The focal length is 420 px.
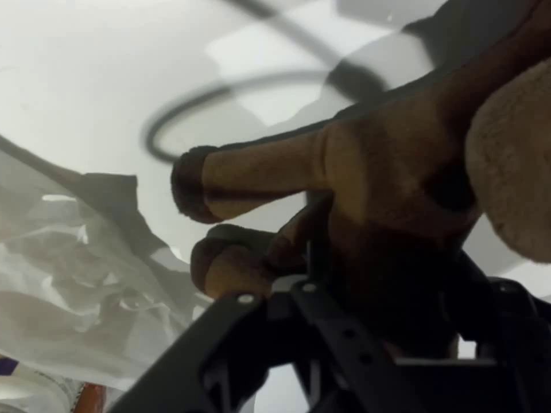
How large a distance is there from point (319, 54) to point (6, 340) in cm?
15.6

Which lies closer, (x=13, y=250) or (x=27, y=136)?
(x=13, y=250)

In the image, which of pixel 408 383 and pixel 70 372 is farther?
pixel 70 372

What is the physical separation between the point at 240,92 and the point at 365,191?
7.4cm

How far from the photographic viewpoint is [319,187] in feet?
0.511

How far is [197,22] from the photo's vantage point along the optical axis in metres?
0.163

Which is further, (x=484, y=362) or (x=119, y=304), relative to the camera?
(x=119, y=304)

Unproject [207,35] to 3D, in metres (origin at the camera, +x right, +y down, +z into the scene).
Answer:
(-0.026, -0.066, 0.166)

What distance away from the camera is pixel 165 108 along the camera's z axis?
0.601ft

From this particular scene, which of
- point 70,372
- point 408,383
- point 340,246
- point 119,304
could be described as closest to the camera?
point 408,383

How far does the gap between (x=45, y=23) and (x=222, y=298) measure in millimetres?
127

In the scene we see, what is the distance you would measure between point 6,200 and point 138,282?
2.51 inches

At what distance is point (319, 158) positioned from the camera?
15.0 centimetres

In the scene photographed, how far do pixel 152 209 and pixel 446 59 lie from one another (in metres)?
0.151

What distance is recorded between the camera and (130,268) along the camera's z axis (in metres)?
0.205

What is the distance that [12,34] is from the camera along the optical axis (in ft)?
0.552

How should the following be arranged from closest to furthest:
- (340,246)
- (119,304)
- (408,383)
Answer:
1. (408,383)
2. (340,246)
3. (119,304)

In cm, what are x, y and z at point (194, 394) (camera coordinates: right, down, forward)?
(-1.6, 3.8, 8.5)

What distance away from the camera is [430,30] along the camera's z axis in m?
0.161

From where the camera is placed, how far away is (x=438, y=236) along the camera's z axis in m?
0.133

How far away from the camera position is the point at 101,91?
18.0 cm

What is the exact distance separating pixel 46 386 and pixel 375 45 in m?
0.208

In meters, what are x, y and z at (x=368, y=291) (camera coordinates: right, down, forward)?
(0.032, 0.029, 0.141)
